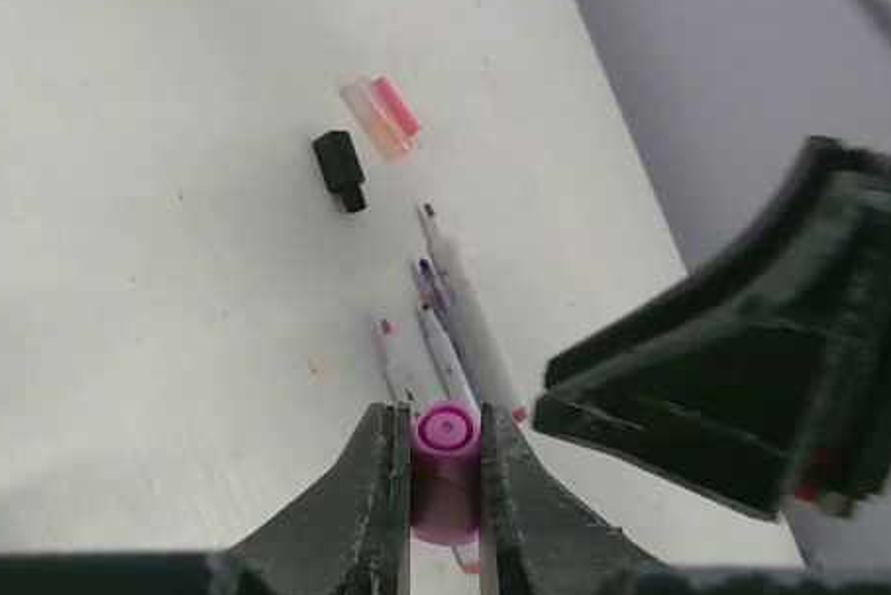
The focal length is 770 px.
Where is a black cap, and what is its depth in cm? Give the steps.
Position in the image: (334, 146)
Edge pixels: (327, 132), (356, 210)
Apparent span = sqrt((356 - 327)^2 + (210 - 132)^2) = 83 px
Physical span: about 3.3 cm
Distance from the camera = focal length * physical span / apparent span = 770 * 3.3 / 83 = 30.6 cm
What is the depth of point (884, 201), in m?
0.187
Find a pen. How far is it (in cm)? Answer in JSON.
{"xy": [438, 342], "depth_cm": 34.0}
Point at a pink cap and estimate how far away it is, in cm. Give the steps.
Position in the image: (446, 431)
Edge pixels: (443, 544), (447, 403)
Apparent span = sqrt((447 - 443)^2 + (544 - 403)^2) = 141 px
Physical span: about 2.5 cm
Distance from the camera = focal length * physical span / apparent span = 770 * 2.5 / 141 = 13.7 cm
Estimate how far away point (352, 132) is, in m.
0.345
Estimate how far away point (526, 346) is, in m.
0.404
